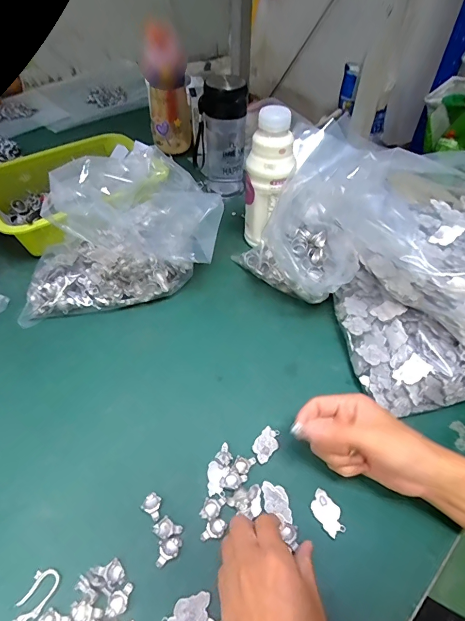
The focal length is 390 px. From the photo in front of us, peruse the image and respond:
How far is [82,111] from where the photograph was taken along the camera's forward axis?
0.929 meters

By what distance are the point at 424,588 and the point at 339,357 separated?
22.6 cm

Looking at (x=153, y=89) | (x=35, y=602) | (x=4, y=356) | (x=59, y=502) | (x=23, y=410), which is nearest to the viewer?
(x=35, y=602)

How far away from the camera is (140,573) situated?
1.025ft

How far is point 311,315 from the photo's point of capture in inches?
19.99

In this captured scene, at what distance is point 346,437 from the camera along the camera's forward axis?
1.023ft

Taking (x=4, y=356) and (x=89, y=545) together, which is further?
(x=4, y=356)

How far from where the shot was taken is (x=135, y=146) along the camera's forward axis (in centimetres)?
65.7

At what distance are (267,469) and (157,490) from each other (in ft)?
0.344

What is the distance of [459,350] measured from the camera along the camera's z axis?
0.417m

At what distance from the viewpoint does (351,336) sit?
0.454 m

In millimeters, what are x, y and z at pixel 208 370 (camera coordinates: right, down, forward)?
(-27, 69, 447)

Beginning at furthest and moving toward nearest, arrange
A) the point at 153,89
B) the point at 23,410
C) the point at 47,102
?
the point at 47,102, the point at 153,89, the point at 23,410

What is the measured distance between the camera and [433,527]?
334mm

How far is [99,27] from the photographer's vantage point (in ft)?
6.072

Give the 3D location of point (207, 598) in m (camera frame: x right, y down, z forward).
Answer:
(-0.020, 0.224, 0.301)

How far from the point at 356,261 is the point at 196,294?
0.212m

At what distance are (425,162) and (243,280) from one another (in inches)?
10.96

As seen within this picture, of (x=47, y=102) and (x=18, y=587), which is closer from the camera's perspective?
(x=18, y=587)

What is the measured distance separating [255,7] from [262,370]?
2.431 metres

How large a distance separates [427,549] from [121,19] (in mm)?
2396

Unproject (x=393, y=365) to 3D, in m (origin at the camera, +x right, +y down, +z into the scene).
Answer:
(0.172, 0.059, 0.413)

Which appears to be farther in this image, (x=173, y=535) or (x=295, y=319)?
(x=295, y=319)
